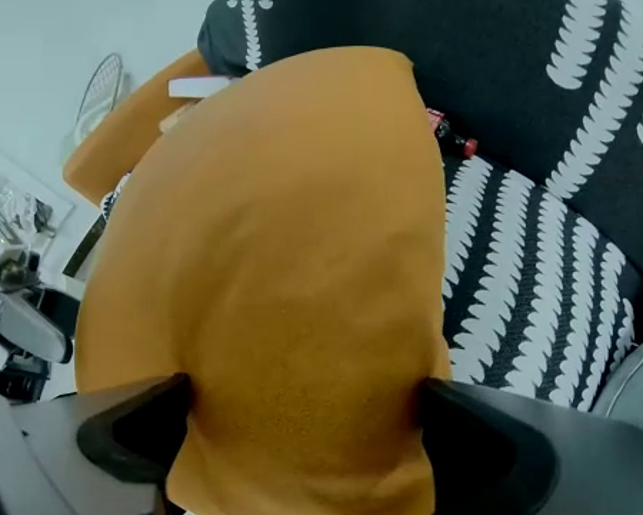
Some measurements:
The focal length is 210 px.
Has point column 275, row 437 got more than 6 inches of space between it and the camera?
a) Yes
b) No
b
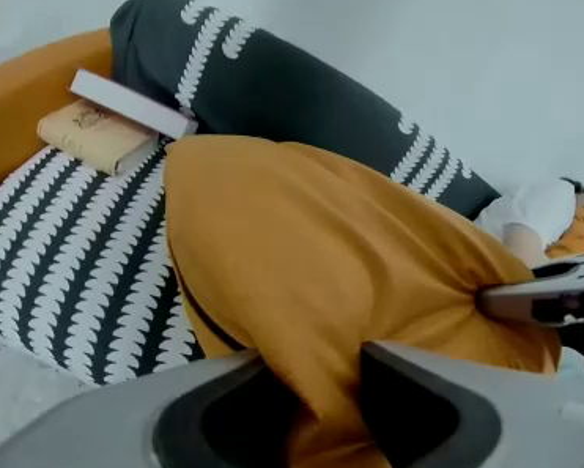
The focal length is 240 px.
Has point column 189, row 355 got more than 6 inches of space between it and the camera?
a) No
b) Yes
b
